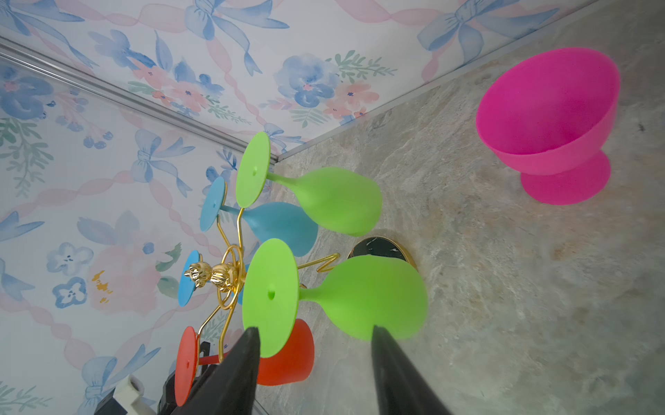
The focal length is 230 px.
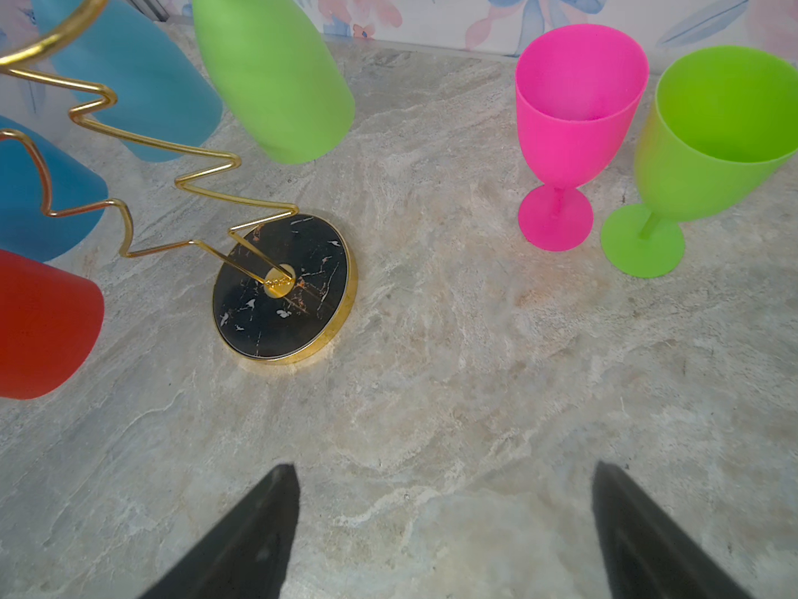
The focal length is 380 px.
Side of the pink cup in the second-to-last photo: right.
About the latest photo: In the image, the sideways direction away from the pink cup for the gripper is left.
